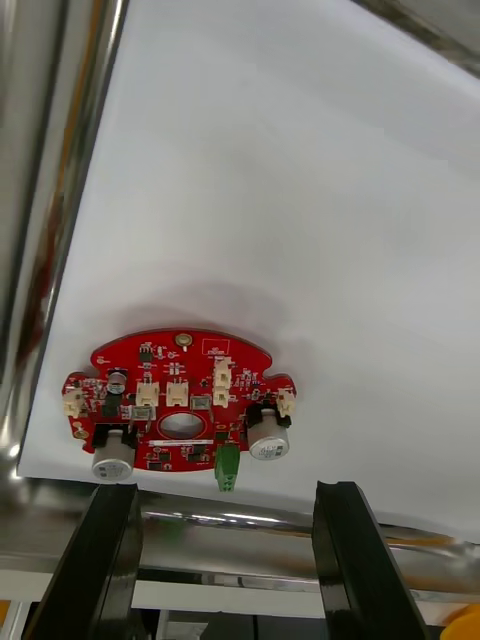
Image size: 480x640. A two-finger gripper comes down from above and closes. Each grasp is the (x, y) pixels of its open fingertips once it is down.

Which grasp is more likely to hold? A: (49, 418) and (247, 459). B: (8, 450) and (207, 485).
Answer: A

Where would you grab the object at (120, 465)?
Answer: [[187, 471], [246, 305]]

